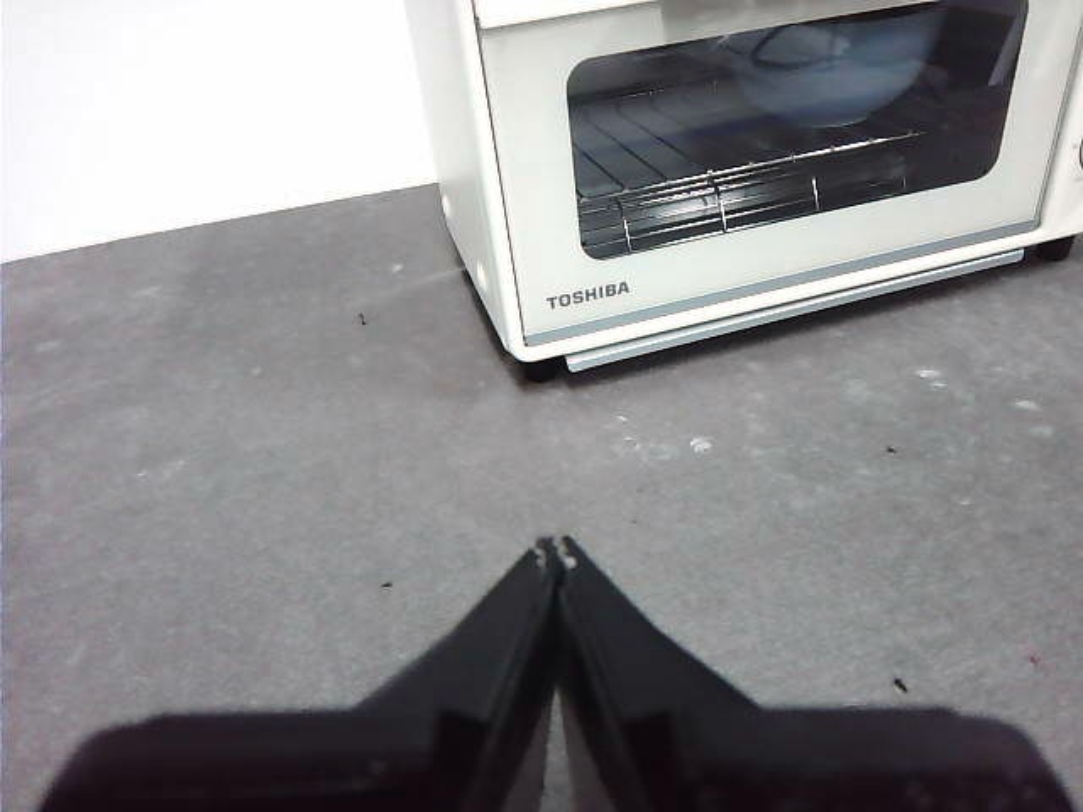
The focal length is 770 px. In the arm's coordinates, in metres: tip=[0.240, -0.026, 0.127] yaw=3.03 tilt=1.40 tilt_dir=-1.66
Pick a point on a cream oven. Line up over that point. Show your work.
Cream oven: pixel (742, 168)
Going straight down, the gripper lands: below the picture
Gap right in the picture ≈ 0.085 m
Gap up in the picture ≈ 0.279 m
Picture right, in the arm's axes = (cos(yaw), sin(yaw)) = (cos(3.03), sin(3.03)) = (-0.994, 0.111)
Picture up, in the arm's axes = (-sin(yaw), cos(yaw)) = (-0.111, -0.994)
Move = gap right · picture right + gap up · picture up = 0.085 · (-0.994, 0.111) + 0.279 · (-0.111, -0.994) = (-0.115, -0.268) m
New position = tip + move = (0.240, -0.026) + (-0.115, -0.268) = (0.125, -0.294) m
Distance to move = √((-0.115)² + (-0.268)²) = 0.292 m
Lined up before moving (within 0.02 m)? 0.292 ≥ 0.02, so no
